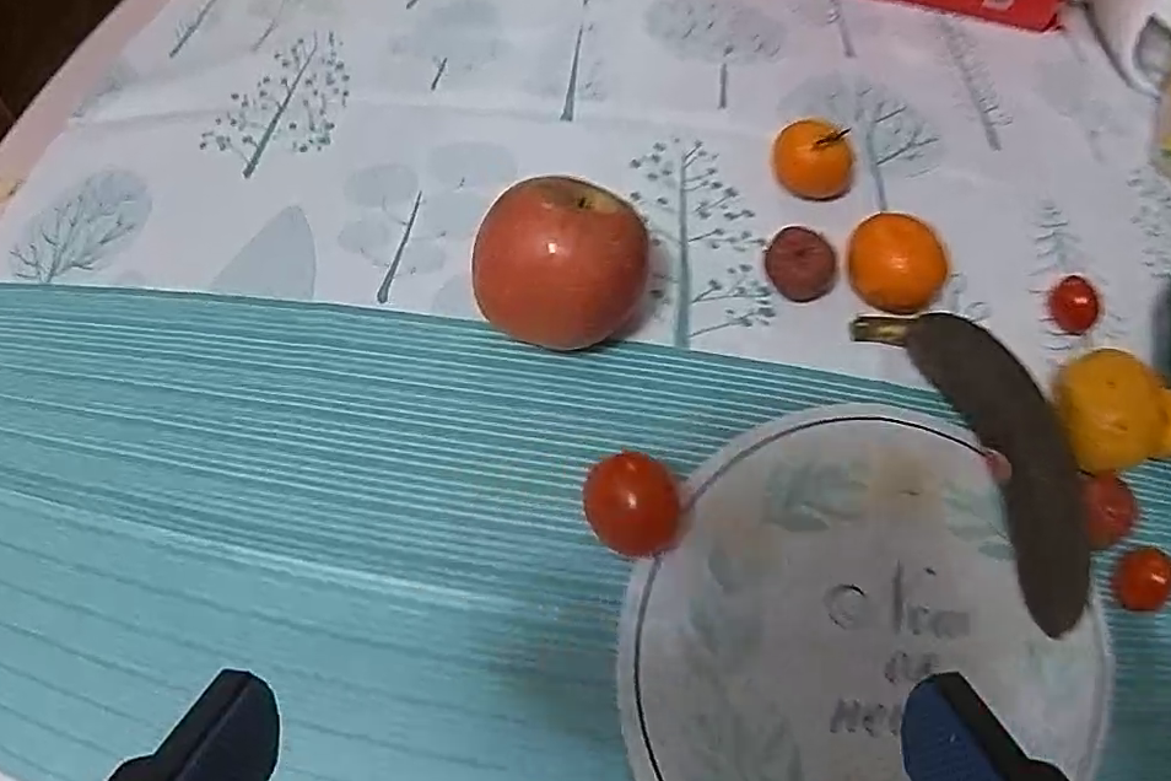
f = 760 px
Not the length, the width: how wide is the small red tomato at <630, 490> (cm)?
Approx. 3.2 centimetres

Jaw opening for the large red apple (cm)?
Approx. 6.5 centimetres

Please give distance of the large red apple at <561, 252> from the white floral plate at <841, 563>. Give it in cm.
Approx. 15.1 centimetres

camera to the large red apple distance pls
Give it in cm.
Approx. 25.6 centimetres

